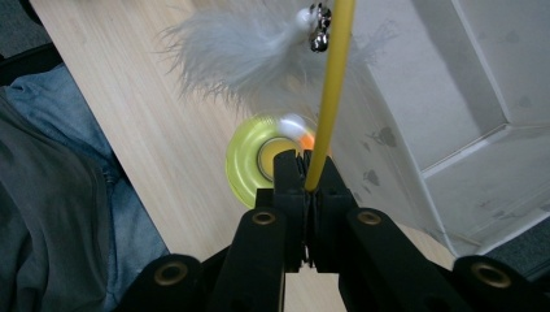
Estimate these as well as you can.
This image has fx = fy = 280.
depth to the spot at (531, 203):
25 centimetres
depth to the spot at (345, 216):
7 centimetres
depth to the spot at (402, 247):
6 centimetres
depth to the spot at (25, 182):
33 centimetres
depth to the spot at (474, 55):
43 centimetres
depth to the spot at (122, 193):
44 centimetres
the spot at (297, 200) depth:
8 centimetres
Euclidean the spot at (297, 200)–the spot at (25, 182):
39 centimetres
